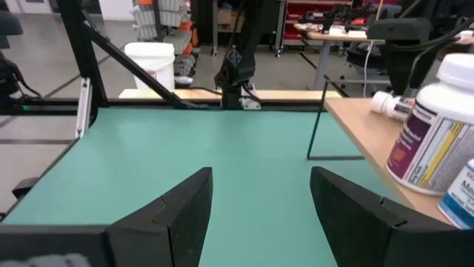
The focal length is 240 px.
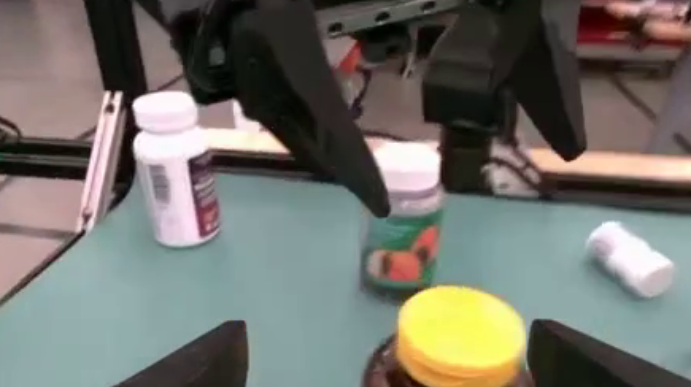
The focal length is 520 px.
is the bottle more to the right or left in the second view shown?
Left.

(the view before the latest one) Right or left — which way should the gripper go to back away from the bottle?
Left.

